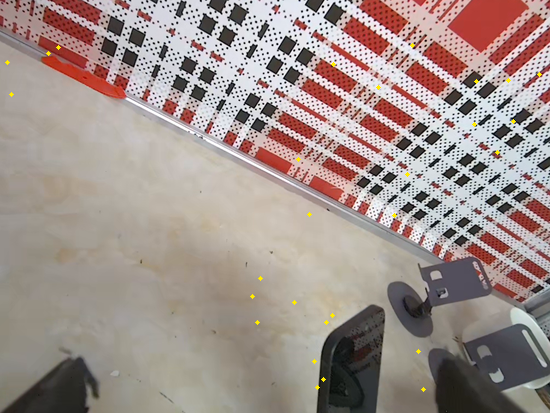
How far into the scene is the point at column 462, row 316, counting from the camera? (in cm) About 66 cm
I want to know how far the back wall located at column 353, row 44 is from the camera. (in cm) About 51 cm
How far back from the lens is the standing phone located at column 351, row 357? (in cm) About 25 cm
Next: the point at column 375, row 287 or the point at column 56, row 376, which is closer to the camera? The point at column 56, row 376
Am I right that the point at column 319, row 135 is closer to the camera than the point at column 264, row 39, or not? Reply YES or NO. NO
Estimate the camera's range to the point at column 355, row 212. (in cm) About 72 cm
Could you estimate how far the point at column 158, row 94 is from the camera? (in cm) About 57 cm
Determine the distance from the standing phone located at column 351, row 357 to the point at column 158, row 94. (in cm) About 47 cm
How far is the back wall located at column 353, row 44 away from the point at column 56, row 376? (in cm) About 52 cm
